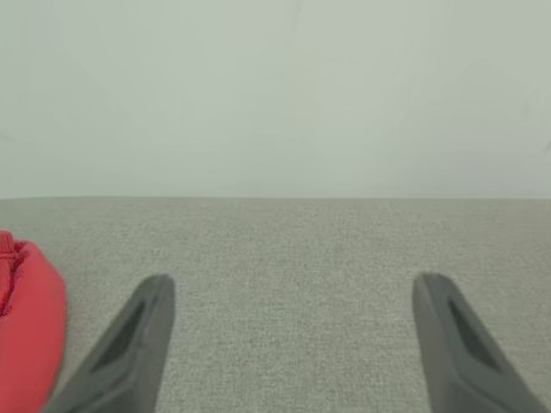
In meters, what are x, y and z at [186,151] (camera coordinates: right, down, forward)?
(-0.092, -0.057, 0.628)

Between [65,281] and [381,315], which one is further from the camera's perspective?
[65,281]

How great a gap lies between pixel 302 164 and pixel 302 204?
18.9cm

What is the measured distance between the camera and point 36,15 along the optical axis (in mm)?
586

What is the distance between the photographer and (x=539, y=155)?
620mm

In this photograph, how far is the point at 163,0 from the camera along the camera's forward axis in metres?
0.578

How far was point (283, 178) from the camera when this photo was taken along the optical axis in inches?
25.01

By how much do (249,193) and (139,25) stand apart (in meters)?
0.199

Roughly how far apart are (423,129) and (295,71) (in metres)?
0.146

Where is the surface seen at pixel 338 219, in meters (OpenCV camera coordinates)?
(0.047, 0.010, 0.419)

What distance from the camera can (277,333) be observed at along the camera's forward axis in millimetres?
289

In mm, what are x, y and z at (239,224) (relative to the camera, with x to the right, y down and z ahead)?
(-24, 13, 416)

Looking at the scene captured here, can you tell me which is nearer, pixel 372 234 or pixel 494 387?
pixel 494 387

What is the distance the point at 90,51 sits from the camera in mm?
596

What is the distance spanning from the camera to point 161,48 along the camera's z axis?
593mm

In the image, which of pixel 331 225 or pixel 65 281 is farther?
pixel 331 225

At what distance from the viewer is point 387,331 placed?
288mm

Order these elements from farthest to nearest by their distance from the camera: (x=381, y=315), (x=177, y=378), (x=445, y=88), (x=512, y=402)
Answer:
1. (x=445, y=88)
2. (x=381, y=315)
3. (x=177, y=378)
4. (x=512, y=402)

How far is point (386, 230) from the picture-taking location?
15.79 inches

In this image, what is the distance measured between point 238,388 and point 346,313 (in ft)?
0.255

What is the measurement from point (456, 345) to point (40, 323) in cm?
24.2

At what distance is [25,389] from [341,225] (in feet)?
0.781

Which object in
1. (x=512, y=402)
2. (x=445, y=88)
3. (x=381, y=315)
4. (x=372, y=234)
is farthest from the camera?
(x=445, y=88)
